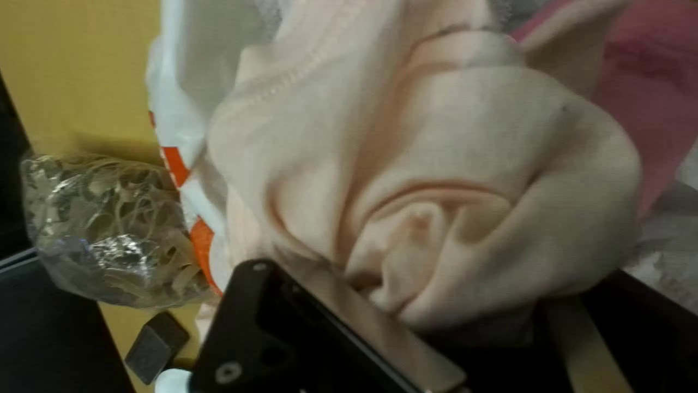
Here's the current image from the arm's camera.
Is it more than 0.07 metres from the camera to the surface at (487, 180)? yes
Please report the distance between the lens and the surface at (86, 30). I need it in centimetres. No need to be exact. In this image, the depth of the surface at (86, 30) is roughly 39 centimetres.
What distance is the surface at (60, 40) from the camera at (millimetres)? Relative to the camera, the surface at (60, 40) sits at a depth of 413 millimetres.
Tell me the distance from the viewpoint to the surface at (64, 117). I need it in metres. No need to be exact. The distance from the camera to the surface at (64, 117) is 0.46 metres.
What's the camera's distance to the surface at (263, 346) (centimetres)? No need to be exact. From the lens, the surface at (263, 346) is about 8 centimetres away.
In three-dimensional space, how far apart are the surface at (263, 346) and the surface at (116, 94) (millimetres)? The surface at (116, 94) lies at a distance from the surface at (263, 346) of about 406 millimetres.
